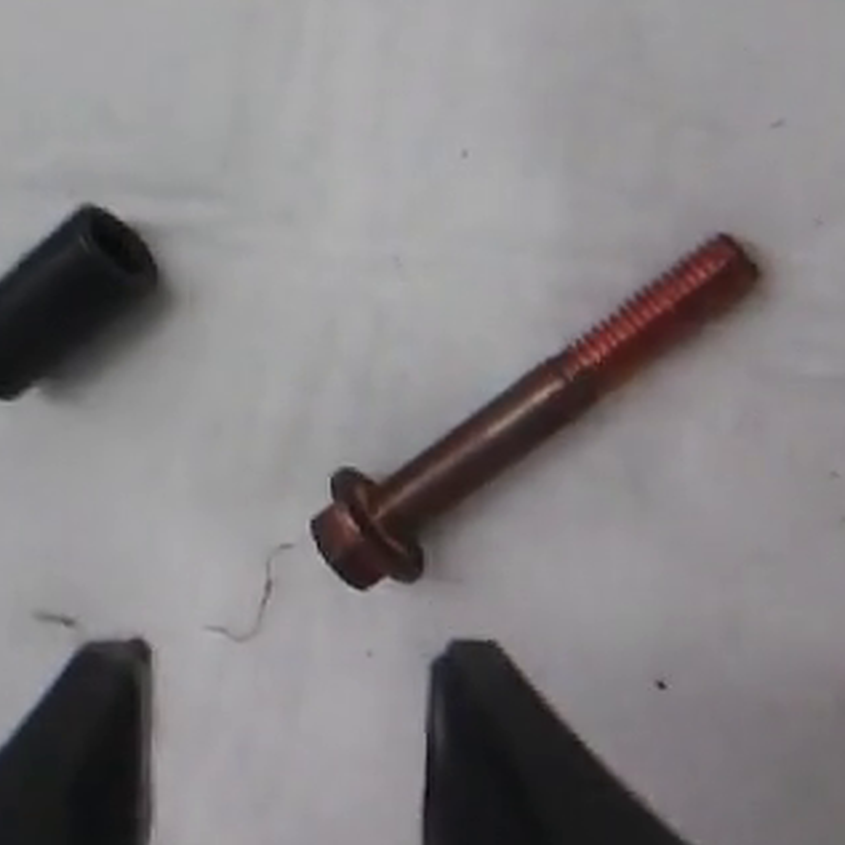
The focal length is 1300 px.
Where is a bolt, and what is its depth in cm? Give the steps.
Position in the image: (366, 534)
Edges: (332, 564), (701, 245)
Span in pixels = sqrt((701 - 332)^2 + (564 - 245)^2) = 488 px
Real span: about 6.9 cm
Depth = focal length * real span / span in pixels = 1300 * 6.9 / 488 = 18.4 cm
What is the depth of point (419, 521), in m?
0.192
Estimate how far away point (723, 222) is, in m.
0.172
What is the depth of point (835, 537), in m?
0.172
